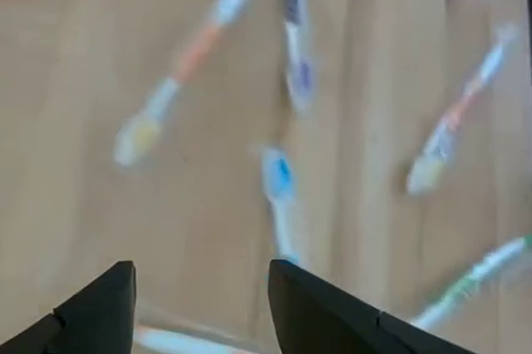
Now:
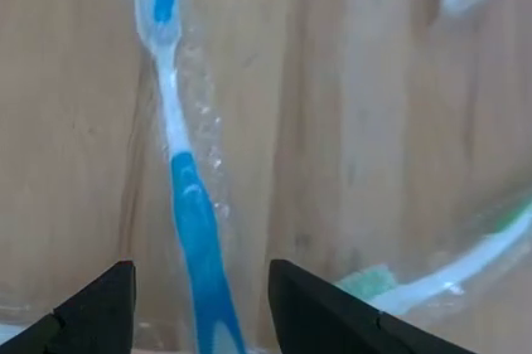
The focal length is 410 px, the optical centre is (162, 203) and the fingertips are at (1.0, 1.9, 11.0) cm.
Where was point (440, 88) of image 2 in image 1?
[406, 231]
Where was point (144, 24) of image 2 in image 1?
[270, 188]
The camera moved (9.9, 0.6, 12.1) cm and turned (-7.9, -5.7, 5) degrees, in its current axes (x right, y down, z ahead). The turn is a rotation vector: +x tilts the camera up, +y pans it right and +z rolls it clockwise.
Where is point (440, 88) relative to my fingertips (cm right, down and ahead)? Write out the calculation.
Match in image 1: (406, 231)
Lens distortion: small
Without the rotation = (406, 231) rotated by (7.9, 5.7, -5) degrees = (465, 150)
Disparity in y = 150 - 88 = 62 px
Pixels from centre = 150 - 203 = -53 px
Depth = (focal length · move down - pixels from centre · move ahead) / disparity = (410 · 0.6 - (-53) · 12.1) / 62 = (246 - (-641.3)) / 62 = 887.3 / 62 = 14.3 cm
Right of the camera = (x - centre x) · depth / focal length = (440 - 162) · 14.3 / 410 = 9.7 cm
Down from the camera = (y - centre y) · depth / focal length = (88 - 203) · 14.3 / 410 = -4.0 cm
Offset = (right, down, depth) - fingertips = (9.7, -4.0, 14.3) - (1.0, 1.9, 11.0) = (8.7, -5.9, 3.3) cm
Between the fingers? no
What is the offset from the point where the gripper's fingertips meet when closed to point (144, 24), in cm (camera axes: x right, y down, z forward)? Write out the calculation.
Match in image 1: (270, 188)
Lens distortion: small
Without the rotation = (270, 188) rotated by (7.9, 5.7, -5) degrees = (313, 118)
Disparity in x = 313 - 144 = 169 px
Pixels from centre = 313 - 162 = 151 px
Depth = (focal length · move right - pixels from centre · move ahead) / disparity = (410 · 9.9 - 151 · 12.1) / 169 = (4059 - 1827.1) / 169 = 2231.9 / 169 = 13.2 cm
Right of the camera = (x - centre x) · depth / focal length = (144 - 162) · 13.2 / 410 = -0.6 cm
Down from the camera = (y - centre y) · depth / focal length = (24 - 203) · 13.2 / 410 = -5.8 cm
Offset = (right, down, depth) - fingertips = (-0.6, -5.8, 13.2) - (1.0, 1.9, 11.0) = (-1.6, -7.7, 2.2) cm
Between the fingers? no
